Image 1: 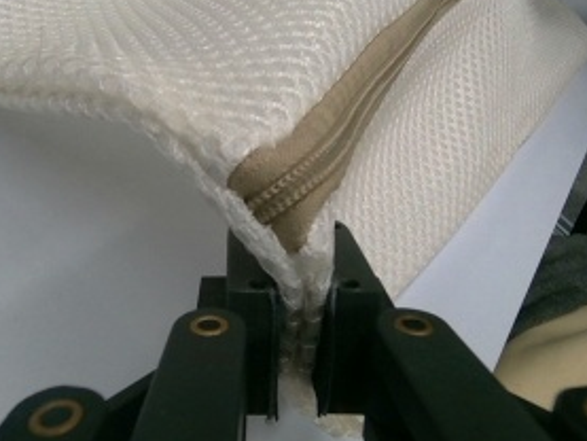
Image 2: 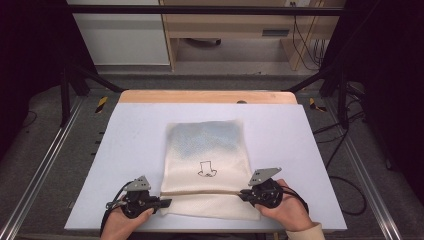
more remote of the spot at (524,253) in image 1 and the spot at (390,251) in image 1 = spot at (524,253) in image 1
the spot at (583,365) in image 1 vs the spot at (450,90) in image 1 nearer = spot at (450,90) in image 1
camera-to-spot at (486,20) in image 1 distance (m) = 0.20
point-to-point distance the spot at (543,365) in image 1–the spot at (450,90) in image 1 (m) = 0.13
